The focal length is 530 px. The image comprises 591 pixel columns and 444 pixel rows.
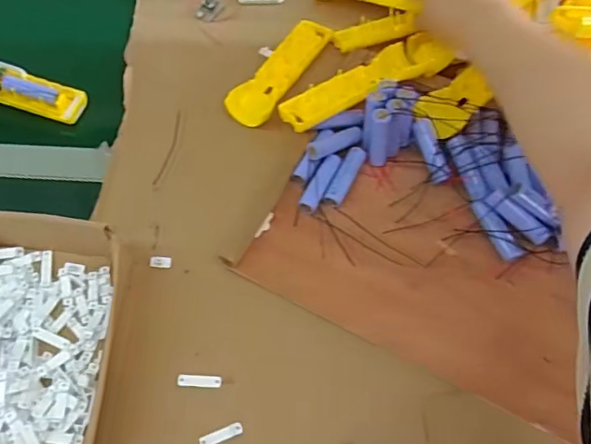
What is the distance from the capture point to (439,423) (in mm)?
440

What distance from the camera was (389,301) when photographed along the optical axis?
482 mm

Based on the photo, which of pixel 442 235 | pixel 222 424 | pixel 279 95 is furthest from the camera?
pixel 279 95

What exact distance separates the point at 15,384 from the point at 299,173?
1.052 feet

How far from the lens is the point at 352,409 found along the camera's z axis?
17.74 inches

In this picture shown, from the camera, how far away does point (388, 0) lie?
613 millimetres

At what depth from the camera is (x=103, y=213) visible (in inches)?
21.49

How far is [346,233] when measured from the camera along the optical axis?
51.7cm

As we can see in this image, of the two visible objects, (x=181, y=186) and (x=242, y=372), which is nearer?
(x=242, y=372)

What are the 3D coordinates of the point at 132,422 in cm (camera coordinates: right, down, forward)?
(-14.1, 17.3, 44.9)

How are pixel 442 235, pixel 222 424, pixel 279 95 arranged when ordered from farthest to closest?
pixel 279 95
pixel 442 235
pixel 222 424

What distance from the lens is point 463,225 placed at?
0.509 metres

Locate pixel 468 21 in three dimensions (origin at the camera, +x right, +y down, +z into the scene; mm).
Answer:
(158, -182, 489)

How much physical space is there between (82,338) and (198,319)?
10.4 cm

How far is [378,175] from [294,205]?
95mm

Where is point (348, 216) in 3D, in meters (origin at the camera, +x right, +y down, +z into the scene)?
(0.053, -0.005, 0.526)

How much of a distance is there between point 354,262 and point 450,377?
0.437ft

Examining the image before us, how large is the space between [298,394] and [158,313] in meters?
0.151

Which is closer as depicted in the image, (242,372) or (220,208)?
(242,372)

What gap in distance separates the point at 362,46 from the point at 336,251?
256mm

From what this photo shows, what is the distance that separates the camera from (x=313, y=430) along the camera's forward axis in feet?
1.466

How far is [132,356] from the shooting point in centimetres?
47.5
